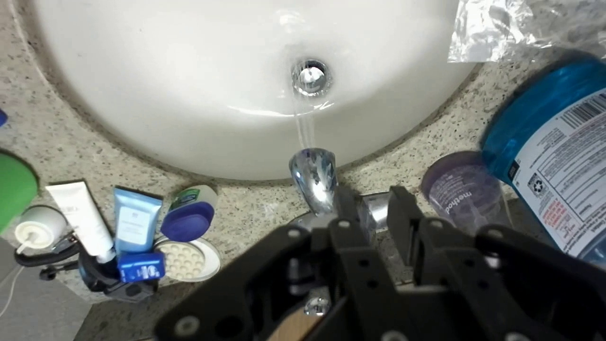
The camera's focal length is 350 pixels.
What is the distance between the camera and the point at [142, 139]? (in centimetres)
About 38.1 centimetres
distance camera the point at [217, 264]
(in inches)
About 18.4 inches
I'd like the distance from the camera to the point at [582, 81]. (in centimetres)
About 27.7 centimetres
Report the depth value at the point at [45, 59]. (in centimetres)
About 31.5 centimetres
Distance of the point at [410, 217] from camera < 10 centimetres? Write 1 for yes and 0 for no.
0
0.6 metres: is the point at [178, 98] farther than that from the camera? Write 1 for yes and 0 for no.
0
